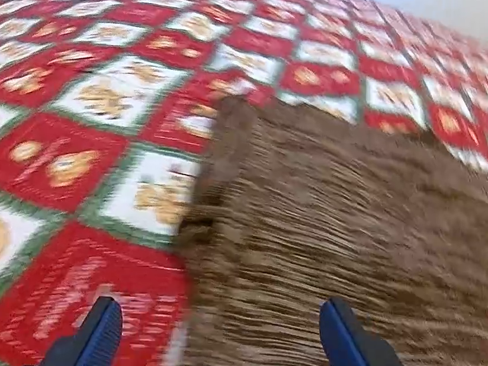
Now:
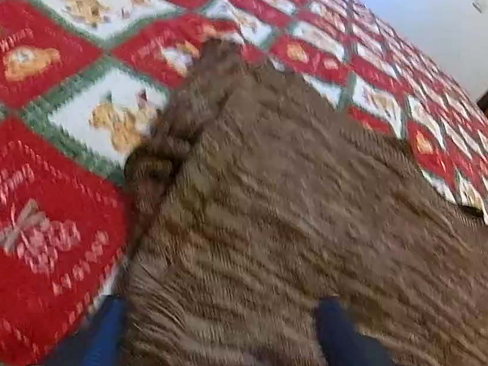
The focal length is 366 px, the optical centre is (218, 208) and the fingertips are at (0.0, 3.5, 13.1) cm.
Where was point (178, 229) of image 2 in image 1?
[224, 277]
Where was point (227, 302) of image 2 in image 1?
[275, 326]
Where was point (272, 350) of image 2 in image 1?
[321, 358]
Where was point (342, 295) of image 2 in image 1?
[380, 296]
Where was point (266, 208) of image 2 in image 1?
[294, 241]
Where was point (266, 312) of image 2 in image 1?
[311, 328]
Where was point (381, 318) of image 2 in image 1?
[422, 307]
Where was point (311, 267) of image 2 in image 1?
[345, 280]
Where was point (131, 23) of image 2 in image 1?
[148, 102]
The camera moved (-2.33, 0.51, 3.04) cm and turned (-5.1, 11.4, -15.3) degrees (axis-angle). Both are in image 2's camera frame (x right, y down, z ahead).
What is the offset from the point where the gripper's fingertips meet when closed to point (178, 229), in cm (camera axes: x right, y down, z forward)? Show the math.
In image 1: (224, 277)
Lens distortion: small
Corrected for the turn = (224, 277) rotated by (5.1, -11.4, 15.3) degrees = (137, 234)
Disparity in x = 137 − 178 = -41 px
Pixels from centre = 137 − 218 = -81 px
Depth = (focal length × move right − pixels from centre × move ahead) / disparity = (366 × (-2.33) − (-81) × 3.04) / (-41) = (-852.78 − (-246.24)) / (-41) = -606.54 / (-41) = 14.8 cm
Right of the camera = (x − centre x) × depth / focal length = (178 − 218) × 14.8 / 366 = -1.6 cm
Down from the camera = (y − centre y) × depth / focal length = (229 − 208) × 14.8 / 366 = 0.8 cm
Offset = (right, down, depth) − fingertips = (-1.6, 0.8, 14.8) − (0.0, 3.5, 13.1) = (-1.6, -2.7, 1.7) cm
Between the fingers? no
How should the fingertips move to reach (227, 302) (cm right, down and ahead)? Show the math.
In image 1: (275, 326)
Lens distortion: small
Corrected for the turn = (275, 326) rotated by (5.1, -11.4, 15.3) degrees = (174, 292)
Disparity in x = 174 − 227 = -53 px
Pixels from centre = 174 − 218 = -44 px
Depth = (focal length × move right − pixels from centre × move ahead) / disparity = (366 × (-2.33) − (-44) × 3.04) / (-53) = (-852.78 − (-133.76)) / (-53) = -719.02 / (-53) = 13.6 cm
Right of the camera = (x − centre x) × depth / focal length = (227 − 218) × 13.6 / 366 = 0.3 cm
Down from the camera = (y − centre y) × depth / focal length = (302 − 208) × 13.6 / 366 = 3.5 cm
Offset = (right, down, depth) − fingertips = (0.3, 3.5, 13.6) − (0.0, 3.5, 13.1) = (0.3, 0.0, 0.5) cm
Between the fingers? yes
